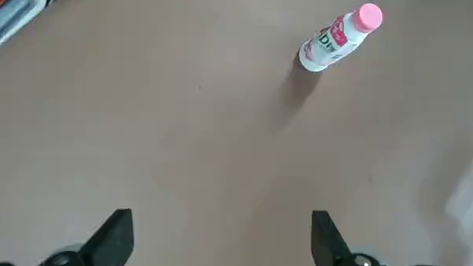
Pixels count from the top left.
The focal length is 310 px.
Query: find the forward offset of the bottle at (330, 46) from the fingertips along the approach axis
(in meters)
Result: 0.389 meters
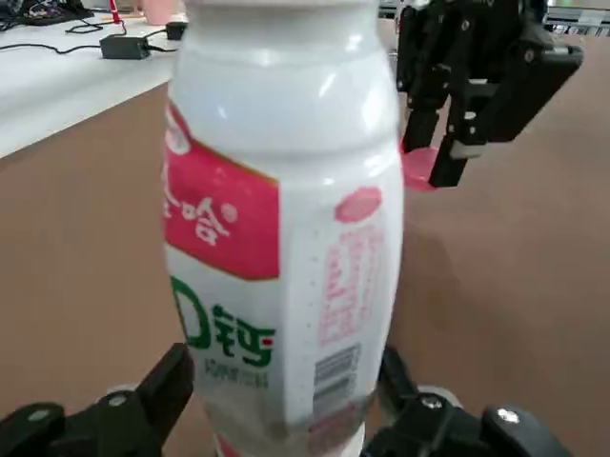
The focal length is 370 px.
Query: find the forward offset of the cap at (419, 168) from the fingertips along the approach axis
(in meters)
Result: 0.142 meters
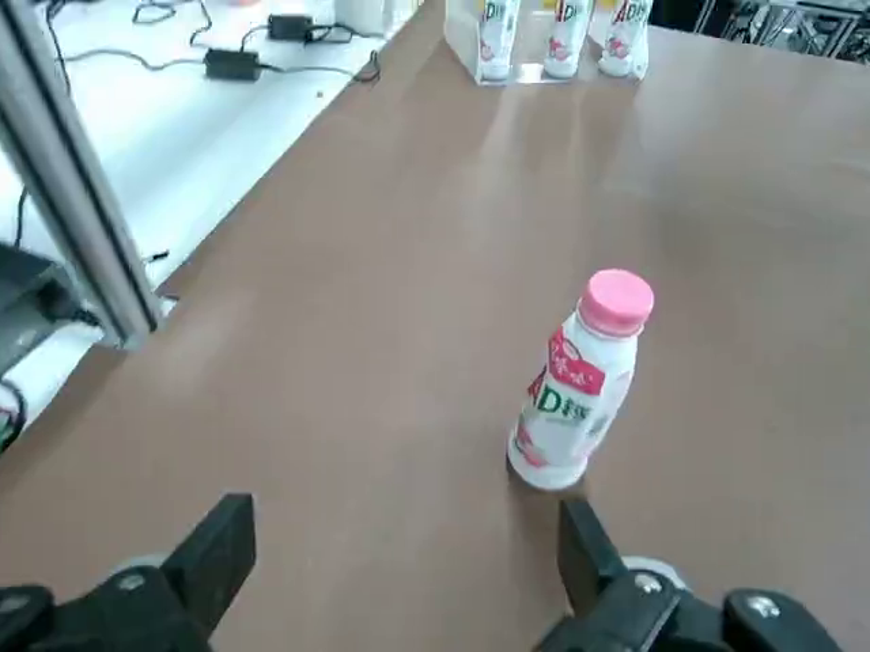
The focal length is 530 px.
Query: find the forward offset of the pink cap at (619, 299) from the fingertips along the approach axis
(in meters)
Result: 0.158 meters
